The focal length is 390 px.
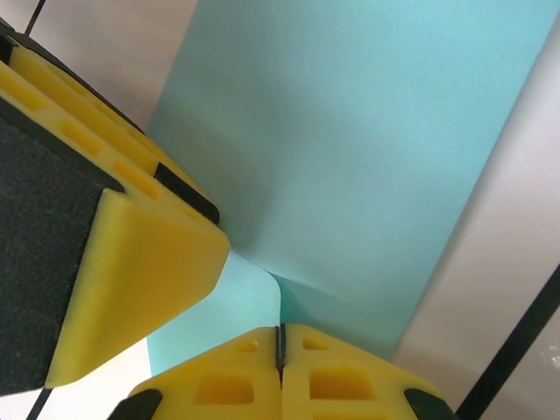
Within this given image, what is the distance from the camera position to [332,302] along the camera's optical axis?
0.093 m

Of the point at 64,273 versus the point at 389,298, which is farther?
the point at 389,298

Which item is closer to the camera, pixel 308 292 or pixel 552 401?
pixel 552 401

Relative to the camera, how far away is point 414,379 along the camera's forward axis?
0.066m

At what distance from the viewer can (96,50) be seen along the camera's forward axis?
0.138 metres

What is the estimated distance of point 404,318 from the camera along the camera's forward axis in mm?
87

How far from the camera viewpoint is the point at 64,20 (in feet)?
0.486

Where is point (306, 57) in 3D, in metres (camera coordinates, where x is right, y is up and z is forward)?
(0.007, 0.041, 0.104)

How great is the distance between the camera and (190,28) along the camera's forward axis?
121mm

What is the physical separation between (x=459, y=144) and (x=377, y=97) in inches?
0.88

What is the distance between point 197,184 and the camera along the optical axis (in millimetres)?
113

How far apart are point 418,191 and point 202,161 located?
0.061 metres

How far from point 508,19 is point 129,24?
0.380 ft

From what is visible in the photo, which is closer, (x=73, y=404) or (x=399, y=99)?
(x=399, y=99)

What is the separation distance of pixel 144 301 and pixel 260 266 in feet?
0.123

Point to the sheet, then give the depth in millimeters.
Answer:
[372,133], 94 millimeters

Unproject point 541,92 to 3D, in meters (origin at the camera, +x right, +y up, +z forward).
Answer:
(0.055, 0.024, 0.081)

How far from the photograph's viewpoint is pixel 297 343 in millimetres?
81
